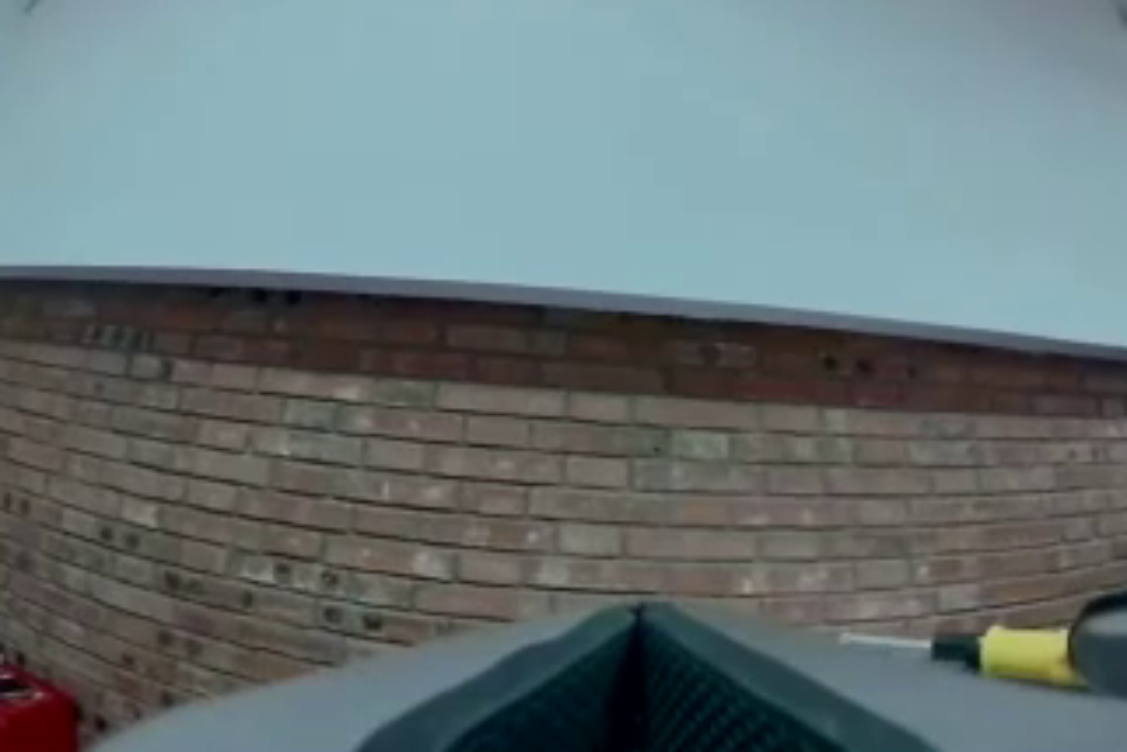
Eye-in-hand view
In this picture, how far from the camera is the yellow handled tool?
In camera coordinates, the yellow handled tool has a depth of 155mm.
